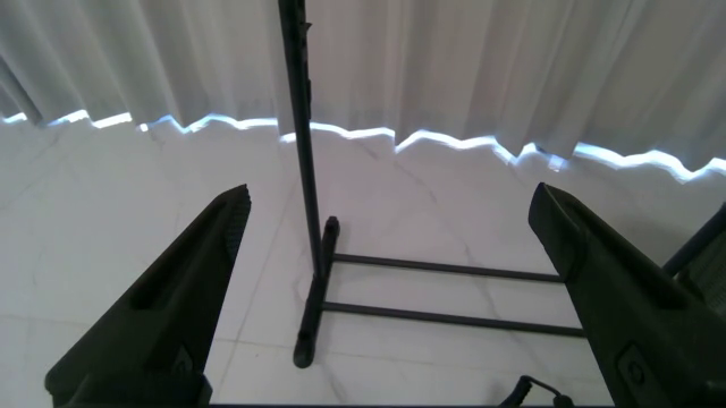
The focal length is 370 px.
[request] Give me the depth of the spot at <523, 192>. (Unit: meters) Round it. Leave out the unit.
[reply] 1.17
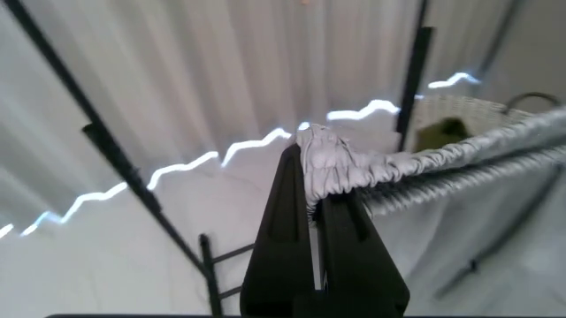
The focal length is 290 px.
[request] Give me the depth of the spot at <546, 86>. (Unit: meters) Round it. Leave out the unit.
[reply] 1.28
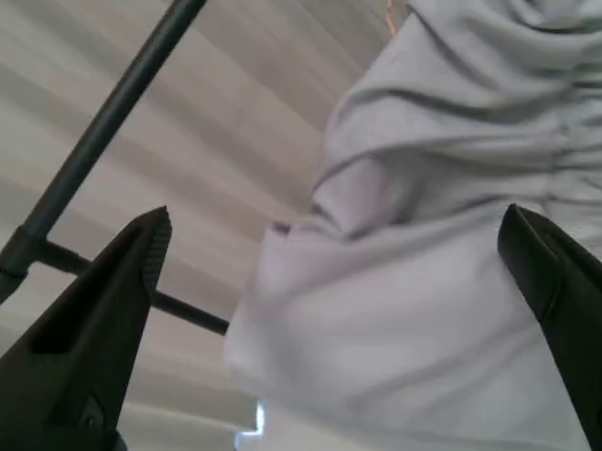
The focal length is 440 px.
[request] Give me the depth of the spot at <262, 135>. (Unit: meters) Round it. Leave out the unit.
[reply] 1.21
